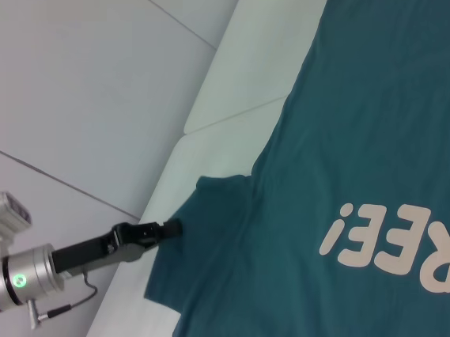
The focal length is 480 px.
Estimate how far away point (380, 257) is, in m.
0.367
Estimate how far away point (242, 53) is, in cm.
84.8
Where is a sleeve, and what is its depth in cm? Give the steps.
Location: (216, 206)
Edges: (152, 300), (235, 176)
Apparent size = sqrt((235 - 152)^2 + (300 - 176)^2) = 149 px
Physical size: about 20.5 cm
Depth = focal length * physical size / apparent size = 480 * 20.5 / 149 = 66.0 cm
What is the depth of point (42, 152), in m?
0.810
